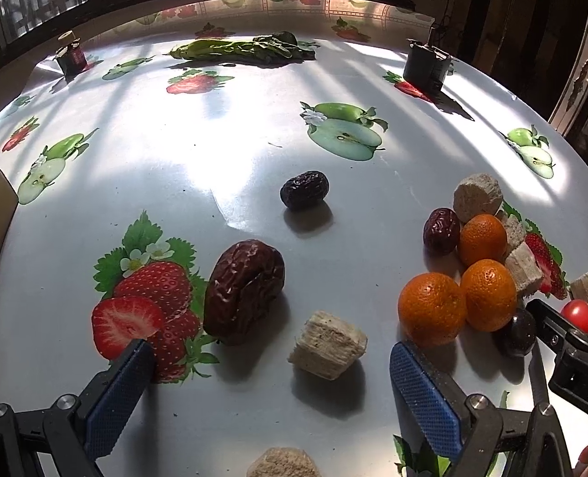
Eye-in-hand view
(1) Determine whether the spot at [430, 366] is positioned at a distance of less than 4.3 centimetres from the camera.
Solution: No.
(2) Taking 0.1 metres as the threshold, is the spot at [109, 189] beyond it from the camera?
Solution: Yes.
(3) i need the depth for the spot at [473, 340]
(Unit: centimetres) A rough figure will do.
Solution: Roughly 11 centimetres.
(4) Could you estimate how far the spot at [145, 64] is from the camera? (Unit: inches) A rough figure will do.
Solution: Roughly 12 inches.
